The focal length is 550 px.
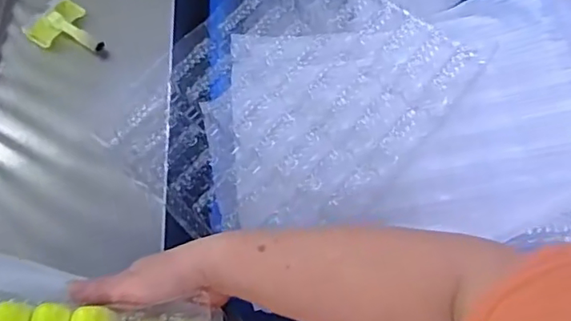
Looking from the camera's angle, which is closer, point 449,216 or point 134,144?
point 449,216

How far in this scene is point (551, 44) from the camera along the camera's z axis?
577mm

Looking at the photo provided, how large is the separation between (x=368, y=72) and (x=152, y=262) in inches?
11.70

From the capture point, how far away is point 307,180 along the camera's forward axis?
0.560 meters

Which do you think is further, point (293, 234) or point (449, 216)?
point (449, 216)

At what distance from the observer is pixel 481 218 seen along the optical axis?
0.556 meters

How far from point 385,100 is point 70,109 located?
377mm

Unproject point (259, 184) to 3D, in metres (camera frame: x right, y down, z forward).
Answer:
(-0.026, 0.022, 0.568)

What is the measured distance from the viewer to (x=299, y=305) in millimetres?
415

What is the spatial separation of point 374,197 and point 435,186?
6.6cm

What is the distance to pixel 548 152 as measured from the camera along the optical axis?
0.557 metres

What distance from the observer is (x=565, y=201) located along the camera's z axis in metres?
0.536

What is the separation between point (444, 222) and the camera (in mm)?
559

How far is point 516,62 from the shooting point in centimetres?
57.9

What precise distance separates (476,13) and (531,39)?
7.1 cm

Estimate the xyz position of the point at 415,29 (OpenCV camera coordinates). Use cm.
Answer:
(14.3, -14.6, 59.3)

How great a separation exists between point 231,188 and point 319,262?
0.180 m

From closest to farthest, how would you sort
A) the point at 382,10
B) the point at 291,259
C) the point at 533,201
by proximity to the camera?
the point at 291,259
the point at 533,201
the point at 382,10

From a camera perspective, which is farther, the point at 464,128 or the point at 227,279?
the point at 464,128

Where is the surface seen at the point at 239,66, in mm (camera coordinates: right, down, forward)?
(-51, -107, 614)

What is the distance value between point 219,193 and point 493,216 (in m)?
0.275

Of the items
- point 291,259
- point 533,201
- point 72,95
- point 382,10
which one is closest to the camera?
point 291,259

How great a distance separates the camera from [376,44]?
594 millimetres
